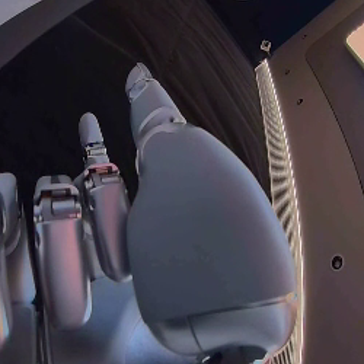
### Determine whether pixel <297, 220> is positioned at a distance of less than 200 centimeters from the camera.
Yes

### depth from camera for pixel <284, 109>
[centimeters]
Close to 209.3 centimeters.

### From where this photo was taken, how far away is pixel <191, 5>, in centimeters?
It's about 168.9 centimeters away.

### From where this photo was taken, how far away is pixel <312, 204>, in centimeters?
Maybe 145.2 centimeters.

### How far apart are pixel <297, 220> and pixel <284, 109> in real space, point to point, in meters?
It comes to 1.107 meters.

